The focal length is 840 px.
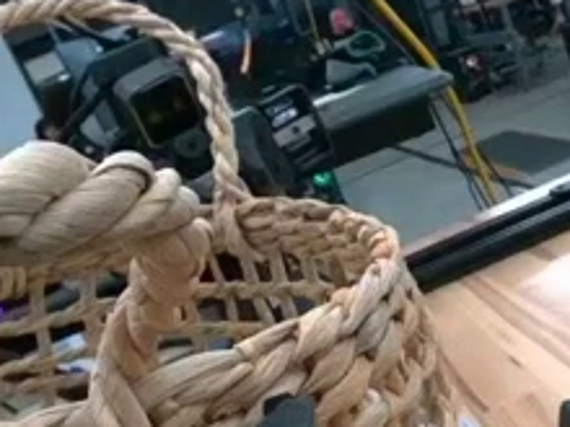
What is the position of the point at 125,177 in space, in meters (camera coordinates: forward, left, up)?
(0.143, 0.026, 0.006)

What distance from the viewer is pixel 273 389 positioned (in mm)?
172

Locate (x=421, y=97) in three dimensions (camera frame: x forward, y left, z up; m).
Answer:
(1.100, -0.180, 0.150)

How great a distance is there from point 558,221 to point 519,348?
0.25 metres

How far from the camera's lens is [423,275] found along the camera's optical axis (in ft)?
2.54

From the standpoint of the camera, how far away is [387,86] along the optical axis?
4.043 ft

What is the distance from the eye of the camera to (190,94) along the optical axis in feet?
2.02

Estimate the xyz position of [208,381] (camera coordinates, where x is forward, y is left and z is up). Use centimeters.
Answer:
(16.5, 1.5, -3.3)

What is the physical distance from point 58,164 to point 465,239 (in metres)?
0.72

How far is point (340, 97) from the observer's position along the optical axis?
4.572ft

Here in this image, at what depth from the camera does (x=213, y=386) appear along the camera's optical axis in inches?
6.49

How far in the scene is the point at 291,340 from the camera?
178 mm

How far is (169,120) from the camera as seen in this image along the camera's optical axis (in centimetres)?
62.7

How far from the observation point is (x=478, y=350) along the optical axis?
588 mm
